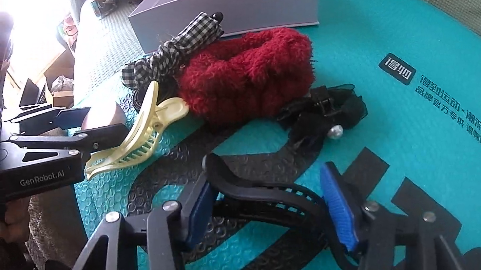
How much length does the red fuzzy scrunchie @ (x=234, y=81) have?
0.100 m
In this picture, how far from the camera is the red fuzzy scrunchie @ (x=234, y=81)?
0.141 m
